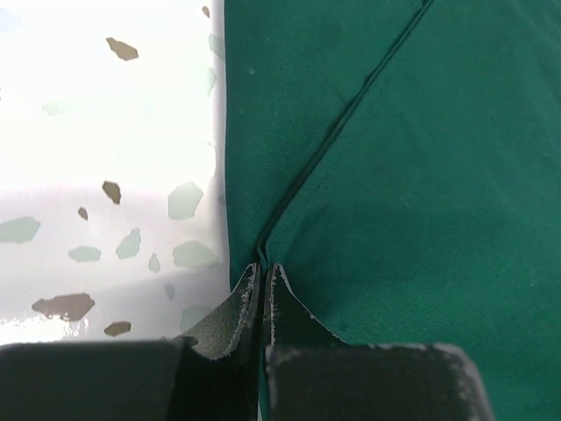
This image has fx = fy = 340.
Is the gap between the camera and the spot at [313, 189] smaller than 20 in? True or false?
True.

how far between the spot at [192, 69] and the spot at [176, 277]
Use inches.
3.7

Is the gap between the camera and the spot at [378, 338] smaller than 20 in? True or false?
True.

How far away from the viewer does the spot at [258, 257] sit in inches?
6.6

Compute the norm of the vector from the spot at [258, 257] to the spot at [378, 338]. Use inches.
3.3

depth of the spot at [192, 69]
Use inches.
6.1

